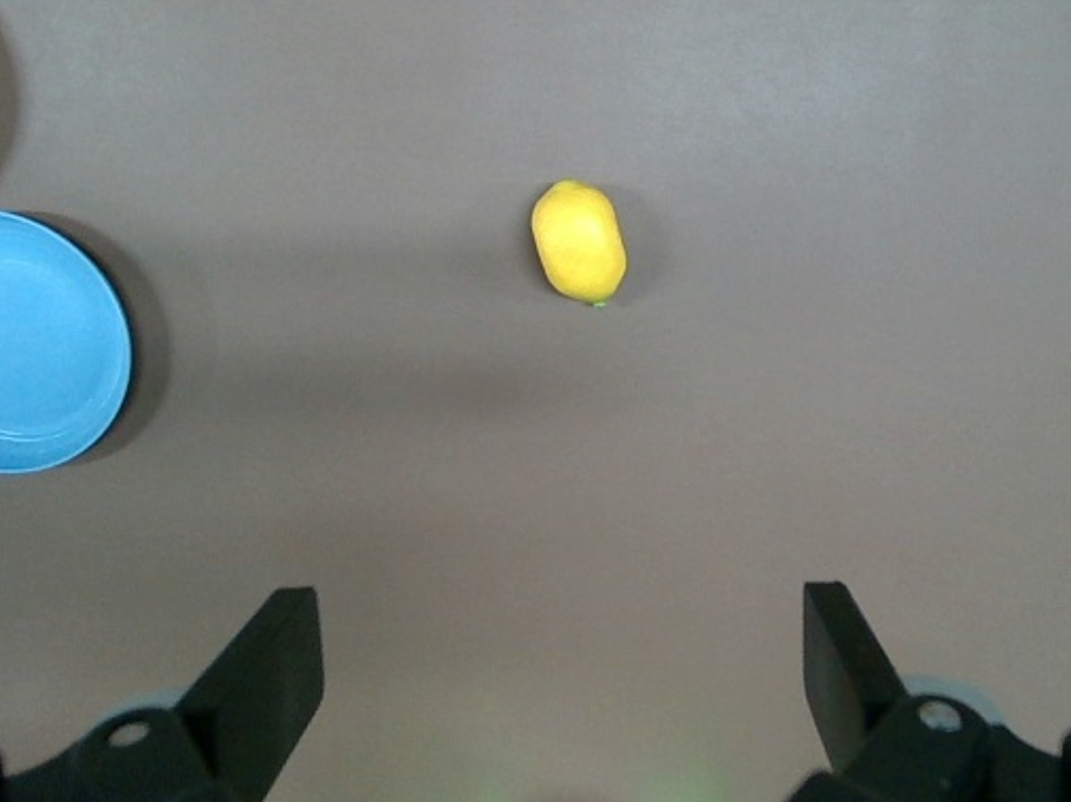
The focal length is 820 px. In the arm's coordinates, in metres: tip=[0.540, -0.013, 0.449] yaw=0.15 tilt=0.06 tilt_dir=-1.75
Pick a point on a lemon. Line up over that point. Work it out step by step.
Lemon: at (577, 238)
Where the gripper would land: (607, 279)
Offset right in the image ≈ -0.020 m
Offset up in the image ≈ 0.029 m
Image right, in the arm's axes = (cos(yaw), sin(yaw)) = (cos(0.15), sin(0.15)) = (0.989, 0.149)
Image up, in the arm's axes = (-sin(yaw), cos(yaw)) = (-0.149, 0.989)
Move = offset right · image right + offset up · image up = -0.020 · (0.989, 0.149) + 0.029 · (-0.149, 0.989) = (-0.024, 0.026) m
New position = tip + move = (0.540, -0.013) + (-0.024, 0.026) = (0.516, 0.013) m
Length of the move = √((-0.024)² + 0.026²) = 0.035 m
Already lined up (within 0.02 m)? 0.035 ≥ 0.02, so no
